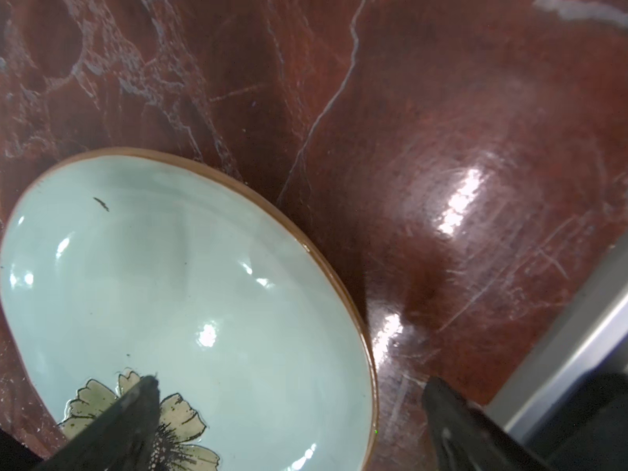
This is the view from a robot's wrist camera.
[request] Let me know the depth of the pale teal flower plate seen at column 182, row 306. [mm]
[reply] The pale teal flower plate seen at column 182, row 306 lies at roughly 128 mm from the camera.
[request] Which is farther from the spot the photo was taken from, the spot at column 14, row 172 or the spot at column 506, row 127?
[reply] Between the spot at column 14, row 172 and the spot at column 506, row 127, the object deeper in the scene is the spot at column 14, row 172.
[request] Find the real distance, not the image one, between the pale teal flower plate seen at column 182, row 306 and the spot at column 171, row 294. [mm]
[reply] Measured point to point, the pale teal flower plate seen at column 182, row 306 and the spot at column 171, row 294 are 8 mm apart.
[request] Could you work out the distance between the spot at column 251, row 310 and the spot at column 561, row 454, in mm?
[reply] A straight line from the spot at column 251, row 310 to the spot at column 561, row 454 would be 137 mm long.
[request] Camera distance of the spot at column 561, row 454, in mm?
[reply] The photo places the spot at column 561, row 454 at a depth of 116 mm.
